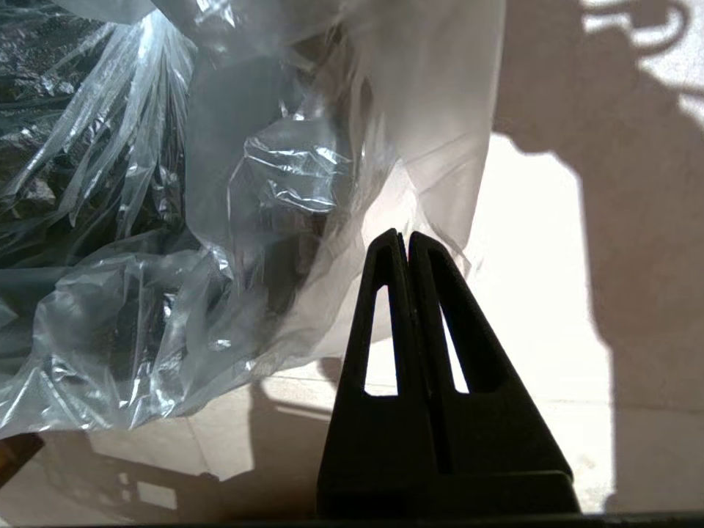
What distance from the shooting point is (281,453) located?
61.2 centimetres

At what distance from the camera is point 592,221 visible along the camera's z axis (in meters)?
0.358

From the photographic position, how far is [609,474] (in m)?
0.473

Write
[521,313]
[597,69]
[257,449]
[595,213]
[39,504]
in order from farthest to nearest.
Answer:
[39,504], [257,449], [521,313], [595,213], [597,69]

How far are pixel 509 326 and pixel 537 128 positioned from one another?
0.179m

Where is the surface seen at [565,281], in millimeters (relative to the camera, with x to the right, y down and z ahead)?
(179, 15, 388)

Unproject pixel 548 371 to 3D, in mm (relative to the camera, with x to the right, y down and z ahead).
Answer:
(185, 101, 435)

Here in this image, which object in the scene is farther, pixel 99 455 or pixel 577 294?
pixel 99 455

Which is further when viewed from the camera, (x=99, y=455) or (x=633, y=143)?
(x=99, y=455)

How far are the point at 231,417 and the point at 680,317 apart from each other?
50.5cm

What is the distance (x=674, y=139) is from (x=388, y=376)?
1.087 feet

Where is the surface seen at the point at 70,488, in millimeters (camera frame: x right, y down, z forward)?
(-487, 389, 831)

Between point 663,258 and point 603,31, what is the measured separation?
0.176m

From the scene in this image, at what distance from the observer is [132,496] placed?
78.2 centimetres

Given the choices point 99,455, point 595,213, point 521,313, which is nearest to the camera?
point 595,213

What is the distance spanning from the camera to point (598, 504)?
1.644 feet

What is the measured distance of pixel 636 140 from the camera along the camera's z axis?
322mm

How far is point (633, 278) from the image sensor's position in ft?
1.211

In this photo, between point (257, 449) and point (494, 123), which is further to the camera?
point (257, 449)

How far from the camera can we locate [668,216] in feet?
1.113

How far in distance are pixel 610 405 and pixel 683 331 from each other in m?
0.100

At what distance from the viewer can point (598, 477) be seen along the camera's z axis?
479 millimetres
